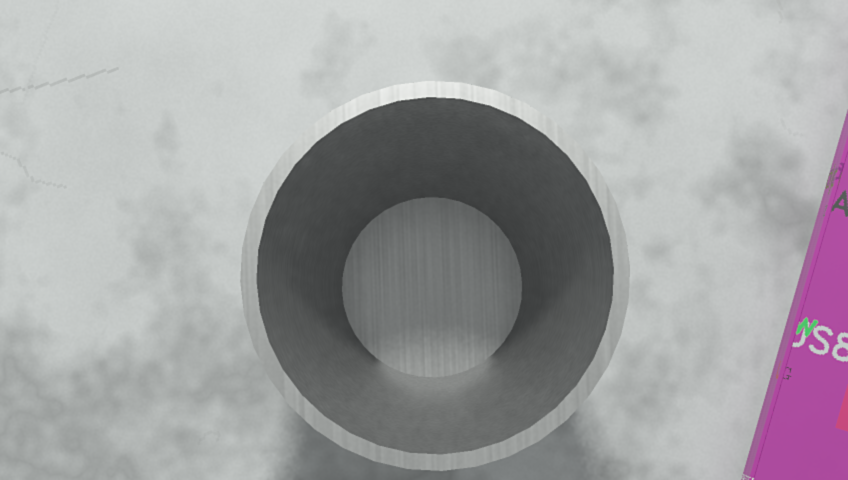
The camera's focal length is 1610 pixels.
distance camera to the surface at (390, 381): 14.8 inches
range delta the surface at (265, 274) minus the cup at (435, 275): -3.7 inches
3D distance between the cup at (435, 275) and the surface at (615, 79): 2.7 inches
